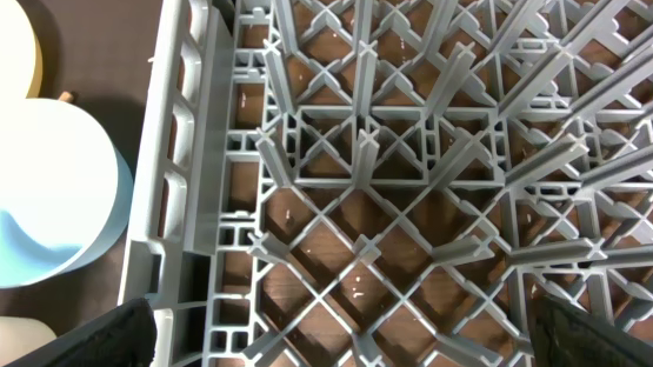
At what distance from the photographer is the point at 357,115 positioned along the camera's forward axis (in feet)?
0.909

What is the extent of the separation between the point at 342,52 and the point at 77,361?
27.5 cm

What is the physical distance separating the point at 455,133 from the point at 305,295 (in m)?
0.156

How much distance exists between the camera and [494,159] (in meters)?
0.267

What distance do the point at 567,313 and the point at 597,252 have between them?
0.422 feet

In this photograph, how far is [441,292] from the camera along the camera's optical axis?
25.8 cm

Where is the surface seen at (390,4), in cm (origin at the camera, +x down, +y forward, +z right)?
(-13.7, 29.2, 4.9)

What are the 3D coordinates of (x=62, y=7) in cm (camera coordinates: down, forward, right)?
(-14.7, 32.5, -22.1)

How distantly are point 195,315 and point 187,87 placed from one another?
141mm

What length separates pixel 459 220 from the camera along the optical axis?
26.7cm

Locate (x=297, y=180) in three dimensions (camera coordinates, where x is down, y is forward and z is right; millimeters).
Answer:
(-2, 266, -20)

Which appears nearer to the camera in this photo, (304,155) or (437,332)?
(437,332)

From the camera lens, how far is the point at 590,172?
9.92 inches

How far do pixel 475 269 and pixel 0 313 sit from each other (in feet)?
1.073

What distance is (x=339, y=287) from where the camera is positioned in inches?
10.34

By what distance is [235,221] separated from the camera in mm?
261

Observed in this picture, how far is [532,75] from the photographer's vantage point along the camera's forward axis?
0.233m

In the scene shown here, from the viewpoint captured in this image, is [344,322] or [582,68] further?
[582,68]

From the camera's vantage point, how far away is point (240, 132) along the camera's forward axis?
0.905 feet

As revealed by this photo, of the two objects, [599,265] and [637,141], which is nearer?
[599,265]

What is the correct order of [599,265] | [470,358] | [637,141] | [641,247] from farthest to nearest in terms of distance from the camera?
[637,141], [599,265], [641,247], [470,358]

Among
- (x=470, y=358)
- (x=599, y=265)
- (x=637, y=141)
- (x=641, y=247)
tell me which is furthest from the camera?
(x=637, y=141)

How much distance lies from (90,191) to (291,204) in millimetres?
147
